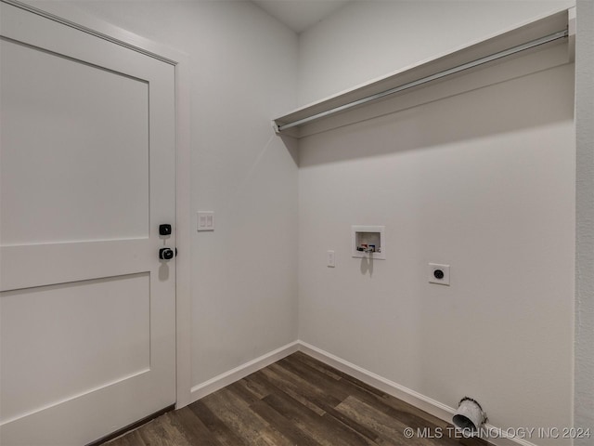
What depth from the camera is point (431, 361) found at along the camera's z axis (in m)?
1.59

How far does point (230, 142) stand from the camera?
1863 mm

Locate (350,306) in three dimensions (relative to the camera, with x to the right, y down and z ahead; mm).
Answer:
(389, 606, 1979)

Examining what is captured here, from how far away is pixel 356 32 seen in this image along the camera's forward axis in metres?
1.92

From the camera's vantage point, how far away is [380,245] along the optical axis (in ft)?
5.92

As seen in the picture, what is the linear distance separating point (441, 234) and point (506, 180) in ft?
1.32

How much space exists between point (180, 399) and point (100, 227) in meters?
1.11

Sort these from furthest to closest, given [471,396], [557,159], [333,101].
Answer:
[333,101] → [471,396] → [557,159]

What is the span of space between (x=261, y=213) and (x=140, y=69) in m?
1.12

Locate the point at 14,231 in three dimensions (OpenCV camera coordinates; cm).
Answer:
(-121, 4, 116)

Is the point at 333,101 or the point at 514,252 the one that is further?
the point at 333,101

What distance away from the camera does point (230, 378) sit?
73.3 inches

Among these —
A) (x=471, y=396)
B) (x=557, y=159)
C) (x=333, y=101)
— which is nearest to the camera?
(x=557, y=159)

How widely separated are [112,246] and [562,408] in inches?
88.8

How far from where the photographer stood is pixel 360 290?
6.29 ft

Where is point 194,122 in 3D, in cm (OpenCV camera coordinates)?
(-63, -62, 168)

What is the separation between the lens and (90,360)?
135 cm

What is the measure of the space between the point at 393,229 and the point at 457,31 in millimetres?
1148

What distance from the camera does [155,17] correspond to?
152 centimetres

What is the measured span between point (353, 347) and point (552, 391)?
1.06 metres

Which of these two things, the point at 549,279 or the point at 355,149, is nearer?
the point at 549,279

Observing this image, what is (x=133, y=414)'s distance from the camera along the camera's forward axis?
1469 millimetres
